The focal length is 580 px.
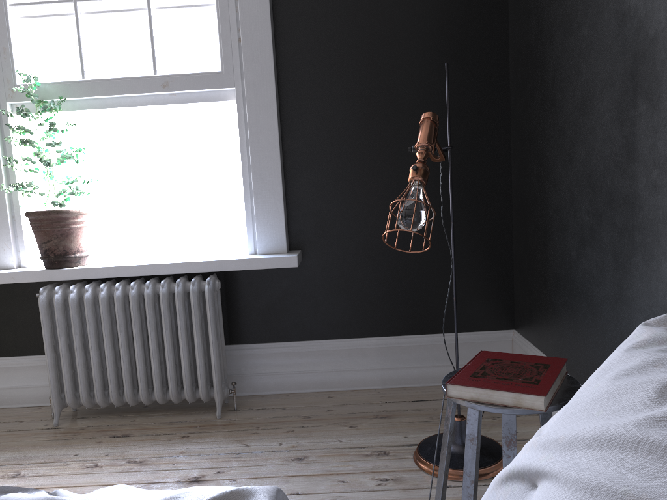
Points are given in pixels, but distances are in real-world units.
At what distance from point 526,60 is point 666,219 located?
1597 mm

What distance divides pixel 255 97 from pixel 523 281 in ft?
6.26

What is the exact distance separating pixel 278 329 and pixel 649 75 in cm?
248

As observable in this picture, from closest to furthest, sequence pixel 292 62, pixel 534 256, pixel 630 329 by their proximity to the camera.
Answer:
pixel 630 329 < pixel 534 256 < pixel 292 62

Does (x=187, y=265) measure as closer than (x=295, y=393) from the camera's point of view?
Yes

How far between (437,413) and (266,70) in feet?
7.17

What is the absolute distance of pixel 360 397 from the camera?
3542mm

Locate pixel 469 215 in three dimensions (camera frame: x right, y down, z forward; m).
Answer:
(0.84, -0.28, 3.57)

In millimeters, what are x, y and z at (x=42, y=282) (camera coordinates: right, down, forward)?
(-1845, 131, 3664)

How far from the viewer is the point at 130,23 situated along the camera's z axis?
3.37 metres

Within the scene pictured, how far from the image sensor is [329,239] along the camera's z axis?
3.60 metres

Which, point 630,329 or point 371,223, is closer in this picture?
point 630,329

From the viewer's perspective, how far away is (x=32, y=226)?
11.0 feet

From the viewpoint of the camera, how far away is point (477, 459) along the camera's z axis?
203 centimetres

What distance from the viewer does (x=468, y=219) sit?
3.57 meters

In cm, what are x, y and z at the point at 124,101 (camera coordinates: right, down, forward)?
(-125, -96, 346)

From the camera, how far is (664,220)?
187cm

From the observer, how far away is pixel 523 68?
320 cm

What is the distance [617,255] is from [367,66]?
1.92 metres

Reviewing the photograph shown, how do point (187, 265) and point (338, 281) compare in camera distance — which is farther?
point (338, 281)

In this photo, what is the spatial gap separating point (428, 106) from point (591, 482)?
2989 millimetres

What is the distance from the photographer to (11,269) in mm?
3471

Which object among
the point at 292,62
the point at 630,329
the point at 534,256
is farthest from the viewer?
the point at 292,62
